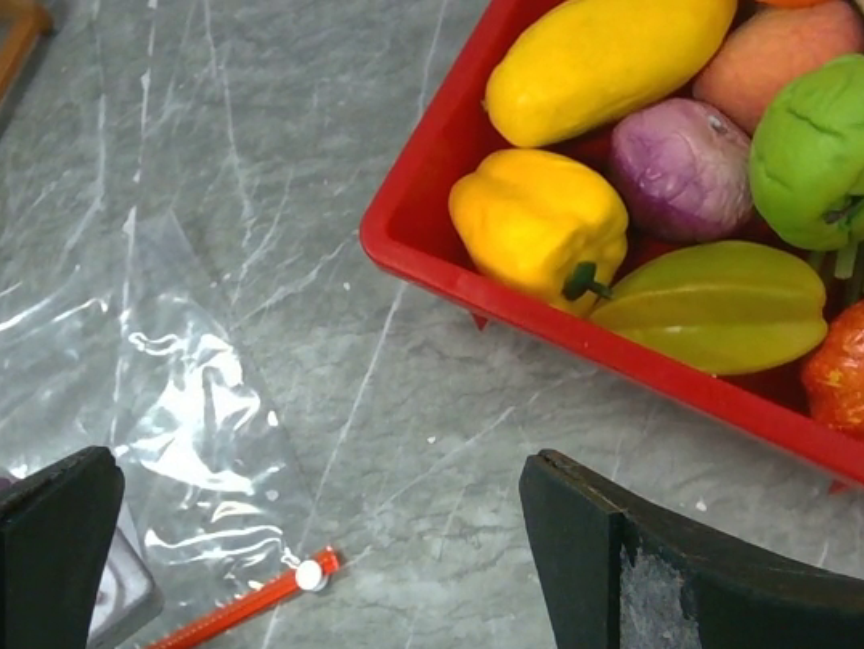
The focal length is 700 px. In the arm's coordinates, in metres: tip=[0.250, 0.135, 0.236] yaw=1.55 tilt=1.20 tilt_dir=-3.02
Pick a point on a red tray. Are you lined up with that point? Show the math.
Red tray: at (408, 236)
Spot straight below the gripper: (493, 544)
Error right in the picture ≈ -0.021 m
Error up in the picture ≈ 0.146 m
Picture right, in the arm's axes = (cos(yaw), sin(yaw)) = (cos(1.55), sin(1.55)) = (0.021, 1.000)
Picture up, in the arm's axes = (-sin(yaw), cos(yaw)) = (-1.000, 0.021)
Move = error right · picture right + error up · picture up = -0.021 · (0.021, 1.000) + 0.146 · (-1.000, 0.021) = (-0.146, -0.018) m
Goal = tip + move = (0.250, 0.135) + (-0.146, -0.018) = (0.104, 0.117) m
Distance to move = √((-0.146)² + (-0.018)²) = 0.147 m
Lined up (within 0.02 m)? 0.147 ≥ 0.02, so no
